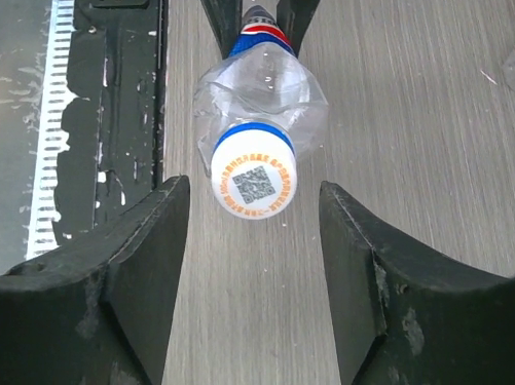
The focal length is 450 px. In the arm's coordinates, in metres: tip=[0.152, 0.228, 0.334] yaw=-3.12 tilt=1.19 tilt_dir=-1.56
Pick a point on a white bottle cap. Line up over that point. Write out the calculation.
White bottle cap: pixel (253, 169)
Going straight down, the gripper lands at: (251, 190)
Gap right in the image ≈ 0.001 m
Gap up in the image ≈ 0.006 m
Image right, in the arm's axes = (cos(yaw), sin(yaw)) = (cos(-3.12), sin(-3.12)) = (-1.000, -0.022)
Image up, in the arm's axes = (-sin(yaw), cos(yaw)) = (0.022, -1.000)
Move = gap right × image right + gap up × image up = 0.001 × (-1.000, -0.022) + 0.006 × (0.022, -1.000) = (-0.001, -0.006) m
Target = tip + move = (0.152, 0.228) + (-0.001, -0.006) = (0.151, 0.222) m
Length of the move = √((-0.001)² + (-0.006)²) = 0.006 m
Lined up already (within 0.02 m)? 0.006 < 0.02, so yes
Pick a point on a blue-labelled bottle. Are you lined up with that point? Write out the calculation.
Blue-labelled bottle: pixel (259, 97)
Going straight down, the gripper lands at: (251, 190)
Gap right in the image ≈ 0.004 m
Gap up in the image ≈ 0.050 m
Image right, in the arm's axes = (cos(yaw), sin(yaw)) = (cos(-3.12), sin(-3.12)) = (-1.000, -0.022)
Image up, in the arm's axes = (-sin(yaw), cos(yaw)) = (0.022, -1.000)
Move = gap right × image right + gap up × image up = 0.004 × (-1.000, -0.022) + 0.050 × (0.022, -1.000) = (-0.003, -0.050) m
Target = tip + move = (0.152, 0.228) + (-0.003, -0.050) = (0.149, 0.178) m
Length of the move = √((-0.003)² + (-0.050)²) = 0.050 m
Lined up (within 0.02 m)? 0.050 ≥ 0.02, so no
